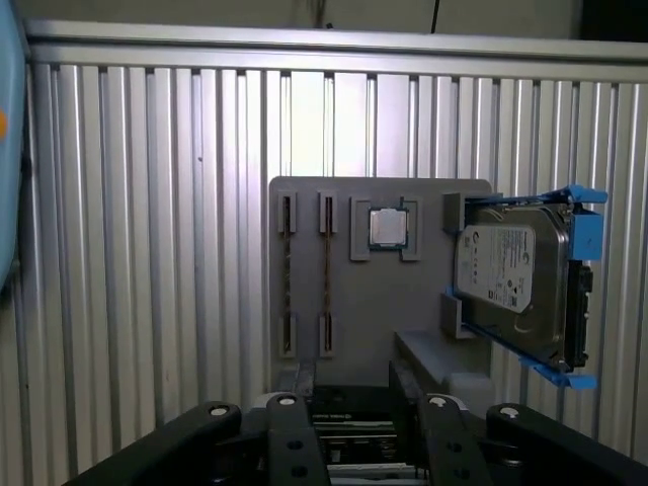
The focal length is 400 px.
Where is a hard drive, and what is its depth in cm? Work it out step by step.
Position in the image: (522, 286)
Endpoints: (523, 204), (523, 354)
Apparent size = 354 − 204 = 150 px
Actual size ≈ 10.1 cm
Depth = focal length × actual size / apparent size = 400 × 10.1 / 150 = 26.9 cm
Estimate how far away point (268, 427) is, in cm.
9.4
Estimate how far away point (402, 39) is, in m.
0.361
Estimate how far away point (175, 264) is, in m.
0.361
